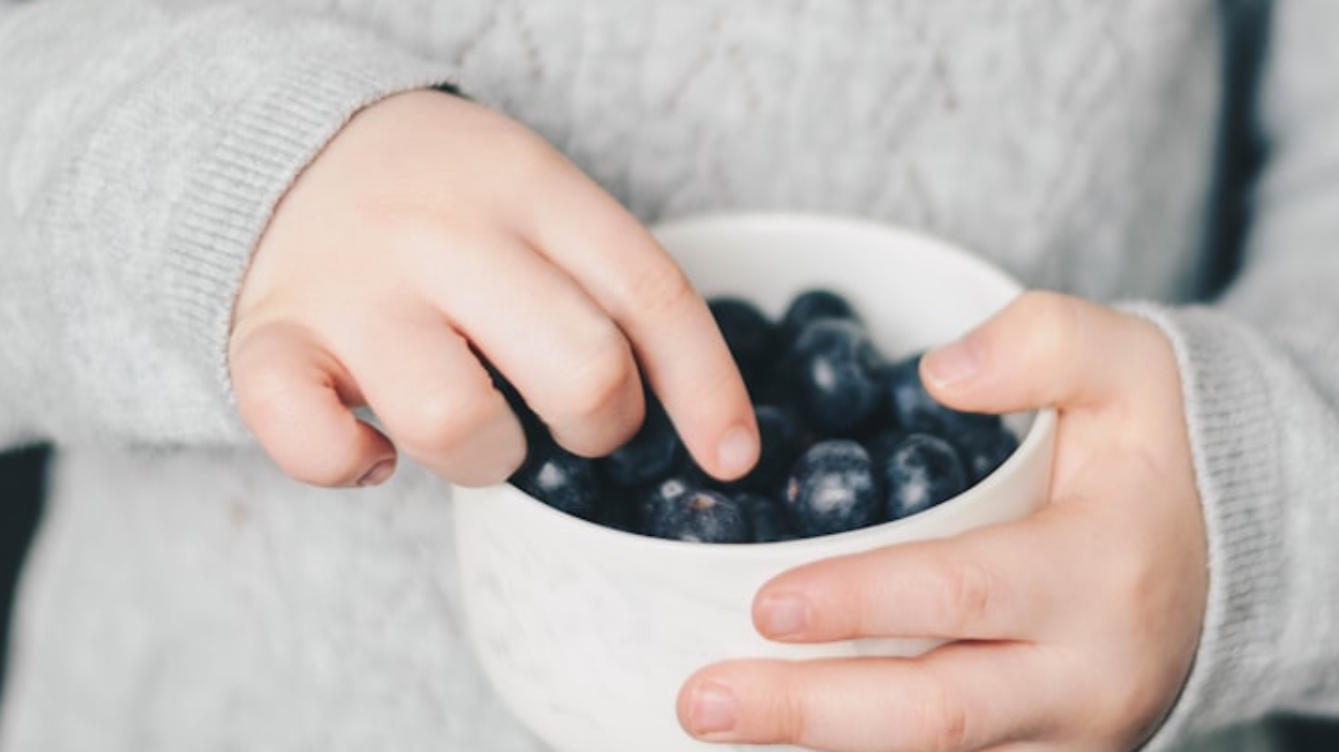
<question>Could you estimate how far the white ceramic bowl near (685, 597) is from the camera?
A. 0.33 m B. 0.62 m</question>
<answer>A.</answer>
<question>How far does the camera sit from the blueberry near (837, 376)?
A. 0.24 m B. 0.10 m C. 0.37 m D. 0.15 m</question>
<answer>C.</answer>
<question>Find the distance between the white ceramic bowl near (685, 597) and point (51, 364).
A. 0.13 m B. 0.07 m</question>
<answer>A.</answer>
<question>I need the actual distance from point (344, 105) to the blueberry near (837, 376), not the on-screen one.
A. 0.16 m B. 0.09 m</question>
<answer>B.</answer>
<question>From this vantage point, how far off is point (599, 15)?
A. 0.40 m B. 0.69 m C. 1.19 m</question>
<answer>A.</answer>
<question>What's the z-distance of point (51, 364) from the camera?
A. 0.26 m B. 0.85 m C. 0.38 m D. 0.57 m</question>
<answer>C.</answer>
